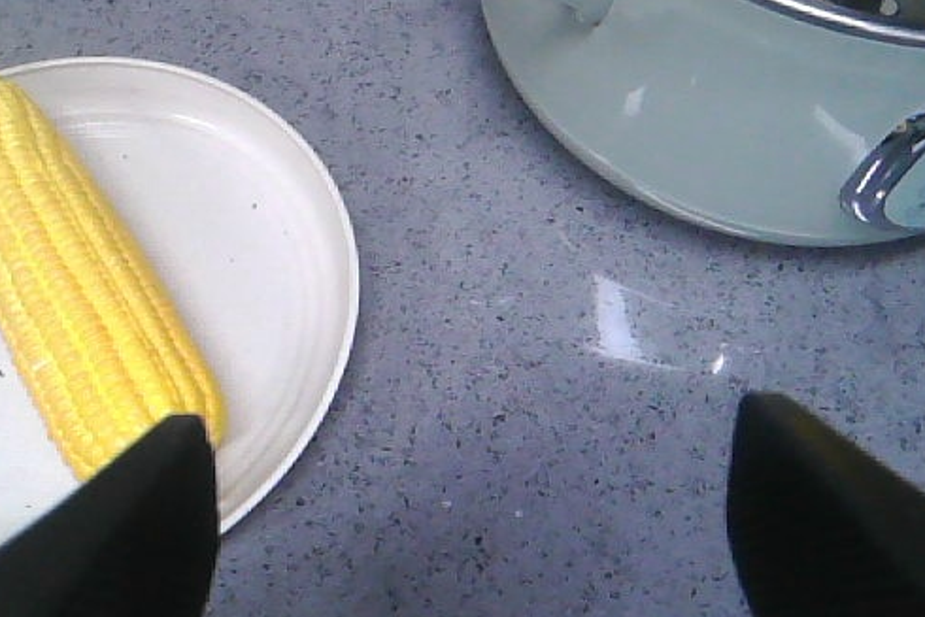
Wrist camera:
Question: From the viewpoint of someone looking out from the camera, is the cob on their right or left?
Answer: left

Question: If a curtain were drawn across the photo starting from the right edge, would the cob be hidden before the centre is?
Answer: no

